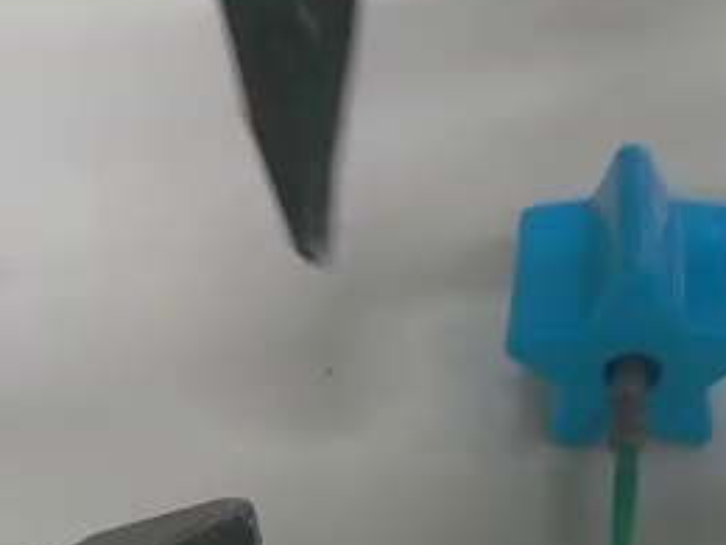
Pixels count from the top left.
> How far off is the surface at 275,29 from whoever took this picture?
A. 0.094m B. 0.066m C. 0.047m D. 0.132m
D. 0.132m
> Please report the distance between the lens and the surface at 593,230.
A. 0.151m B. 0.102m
A. 0.151m
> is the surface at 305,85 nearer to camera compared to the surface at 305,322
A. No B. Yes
B. Yes
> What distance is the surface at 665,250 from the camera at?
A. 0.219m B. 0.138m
B. 0.138m
